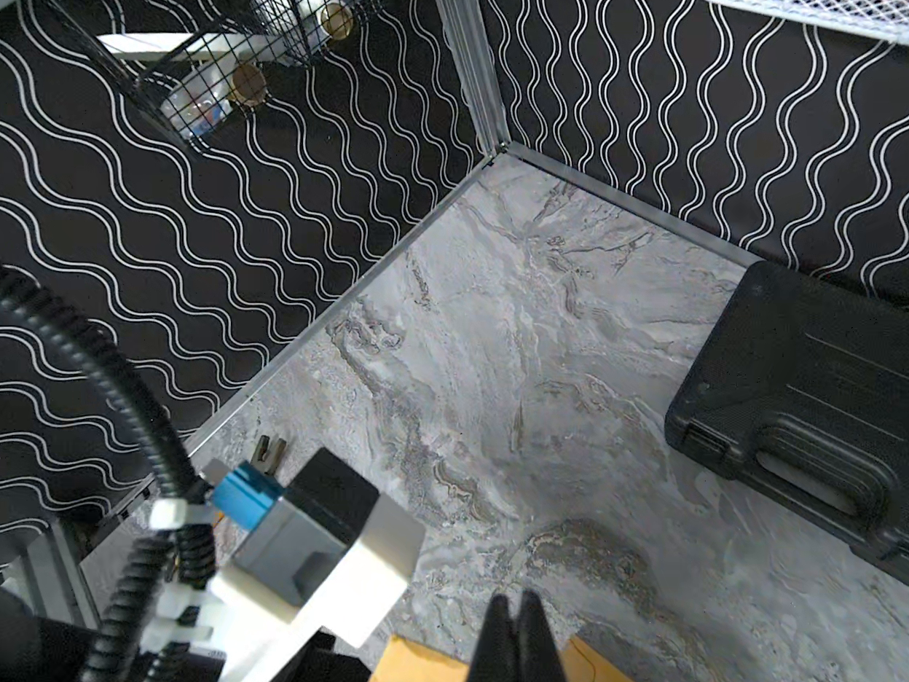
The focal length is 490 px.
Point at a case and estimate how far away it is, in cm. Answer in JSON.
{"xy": [856, 425], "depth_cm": 38.4}
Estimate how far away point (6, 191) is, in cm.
40.4
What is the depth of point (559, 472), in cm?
47.7
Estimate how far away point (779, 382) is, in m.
0.412
